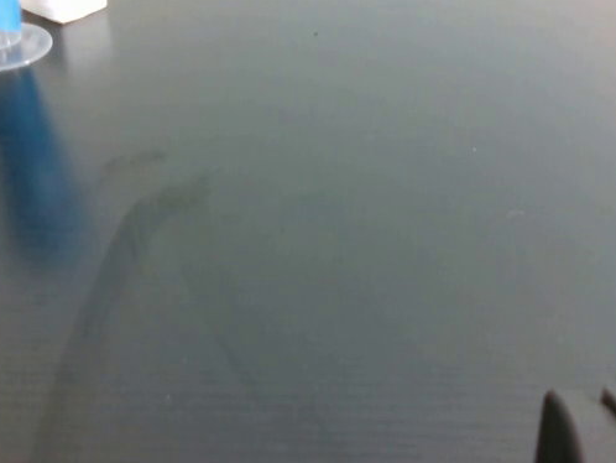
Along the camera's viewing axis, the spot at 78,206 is 10.5 inches out.
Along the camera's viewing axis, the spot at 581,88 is 13.9 inches out.
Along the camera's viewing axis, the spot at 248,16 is 15.5 inches out.
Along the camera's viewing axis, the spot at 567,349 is 9.1 inches out.
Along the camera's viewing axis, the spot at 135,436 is 7.8 inches out.
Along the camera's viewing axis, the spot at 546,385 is 8.7 inches out.
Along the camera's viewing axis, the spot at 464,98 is 13.4 inches out.
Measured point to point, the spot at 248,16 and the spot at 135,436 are 10.1 inches apart.
